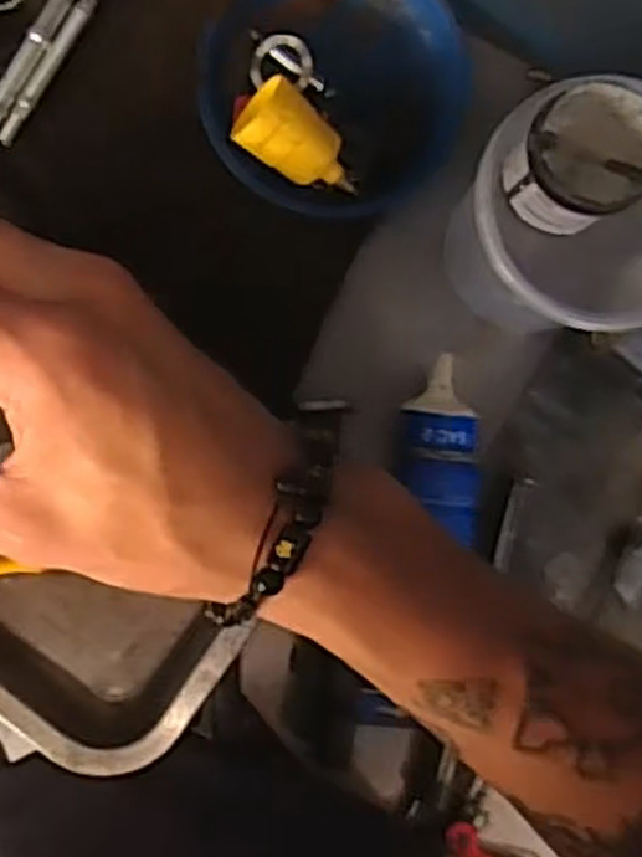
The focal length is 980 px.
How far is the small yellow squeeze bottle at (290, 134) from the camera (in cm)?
51.3
